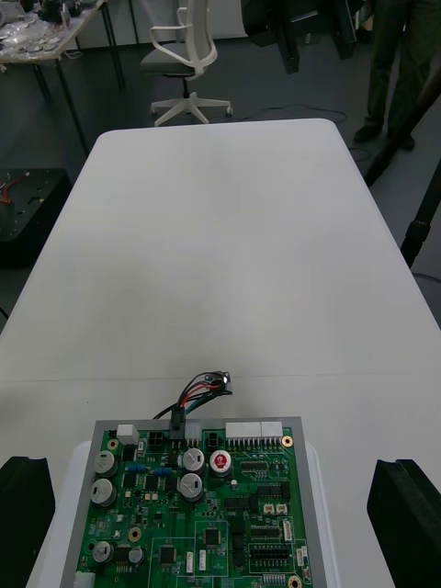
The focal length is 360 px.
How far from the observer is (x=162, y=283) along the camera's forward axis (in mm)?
670

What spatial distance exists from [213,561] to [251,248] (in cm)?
54.6

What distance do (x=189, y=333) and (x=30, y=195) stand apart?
173.9cm

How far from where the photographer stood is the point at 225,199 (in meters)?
0.843

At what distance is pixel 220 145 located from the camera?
103.1 centimetres

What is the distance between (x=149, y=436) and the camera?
0.324 meters

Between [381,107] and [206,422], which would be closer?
[206,422]

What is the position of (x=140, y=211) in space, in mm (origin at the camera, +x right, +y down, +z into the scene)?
(-173, -192, 833)

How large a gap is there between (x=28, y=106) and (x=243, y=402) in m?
3.754

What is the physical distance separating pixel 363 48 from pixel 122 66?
2.575 meters

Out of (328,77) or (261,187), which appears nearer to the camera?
(261,187)

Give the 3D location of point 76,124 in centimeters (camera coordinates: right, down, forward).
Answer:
(-86.1, -106.0, 222.4)

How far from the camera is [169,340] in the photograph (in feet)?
1.913

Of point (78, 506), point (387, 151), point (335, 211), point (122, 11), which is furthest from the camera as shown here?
point (122, 11)

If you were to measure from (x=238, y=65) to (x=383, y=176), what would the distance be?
2370mm

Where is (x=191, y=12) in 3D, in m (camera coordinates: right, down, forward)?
(-0.148, -1.761, 2.222)

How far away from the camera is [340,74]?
332.7 cm

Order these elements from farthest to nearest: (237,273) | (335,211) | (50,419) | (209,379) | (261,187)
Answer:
(261,187) > (335,211) > (237,273) > (50,419) > (209,379)

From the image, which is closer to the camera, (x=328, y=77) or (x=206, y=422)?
(x=206, y=422)

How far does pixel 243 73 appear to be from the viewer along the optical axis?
354.0cm

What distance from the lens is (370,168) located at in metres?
1.209

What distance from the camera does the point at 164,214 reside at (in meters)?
0.818

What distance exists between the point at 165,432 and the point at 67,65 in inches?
187.96
